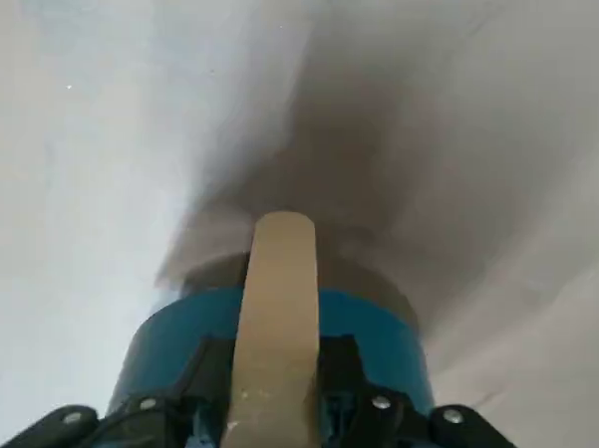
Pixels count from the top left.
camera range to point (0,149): 21.9 centimeters
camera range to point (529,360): 32.8 centimeters
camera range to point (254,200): 23.5 centimeters
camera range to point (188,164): 22.2 centimeters
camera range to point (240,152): 21.6 centimeters
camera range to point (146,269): 27.3 centimeters
